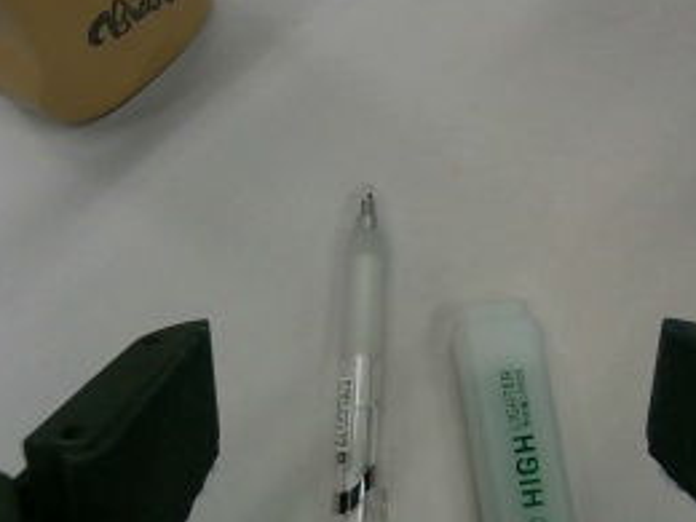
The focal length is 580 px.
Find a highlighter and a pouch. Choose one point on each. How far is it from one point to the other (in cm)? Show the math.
Highlighter: pixel (526, 459), depth ~ 15.4 cm
Pouch: pixel (68, 41), depth ~ 15.5 cm
Offset in the image plane ~ 16.6 cm
Depth offset = 15.5 - 15.4 = 0.1 cm
Straight-line distance = sqrt(offset in the image plane**2 + depth offset**2) = sqrt(16.6**2 + 0.1**2) = 16.6 cm
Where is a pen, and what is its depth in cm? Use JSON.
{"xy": [357, 392], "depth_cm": 16.2}
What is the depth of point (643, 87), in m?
0.206
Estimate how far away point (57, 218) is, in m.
0.178
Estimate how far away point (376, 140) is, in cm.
19.3
